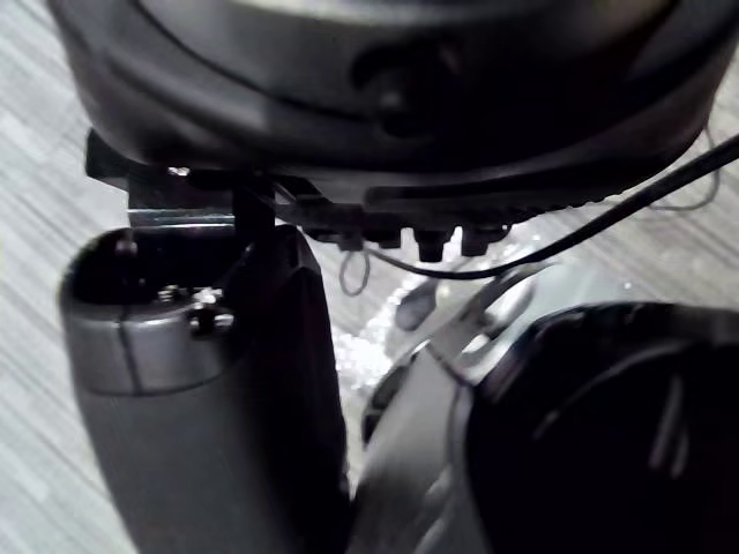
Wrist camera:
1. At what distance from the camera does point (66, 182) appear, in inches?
27.0 inches
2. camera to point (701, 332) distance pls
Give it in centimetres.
10.0 centimetres
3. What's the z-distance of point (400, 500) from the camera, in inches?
3.7 inches
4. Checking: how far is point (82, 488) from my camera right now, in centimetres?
76.3 centimetres
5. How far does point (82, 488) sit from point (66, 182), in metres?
0.664 metres
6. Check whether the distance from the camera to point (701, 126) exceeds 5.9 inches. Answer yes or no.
no
